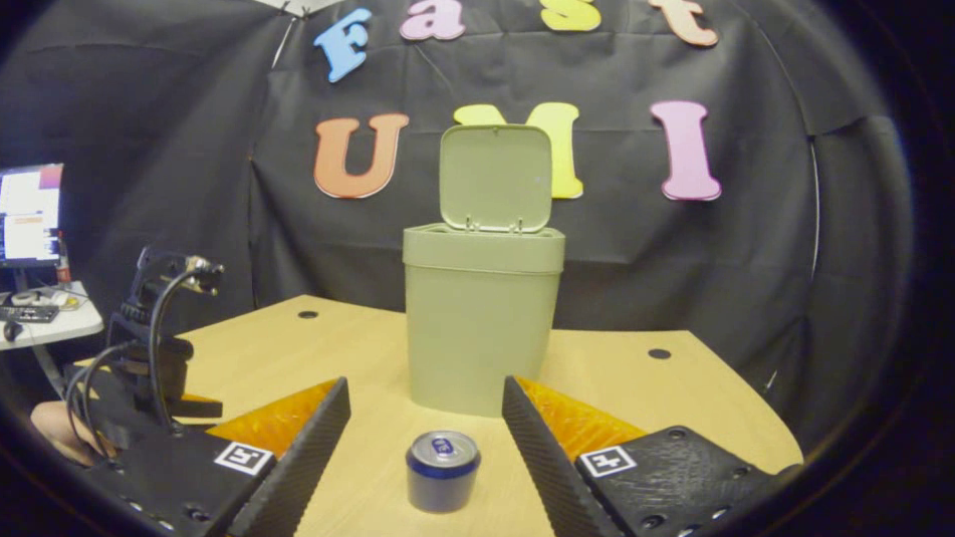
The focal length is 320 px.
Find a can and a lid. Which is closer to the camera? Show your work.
Can: pixel (431, 475), depth ≈ 18.9 cm
Lid: pixel (493, 159), depth ≈ 52.0 cm
Comparison: 18.9 < 52.0
Closer: can
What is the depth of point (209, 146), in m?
0.824
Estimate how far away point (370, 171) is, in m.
0.937
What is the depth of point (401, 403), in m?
0.443
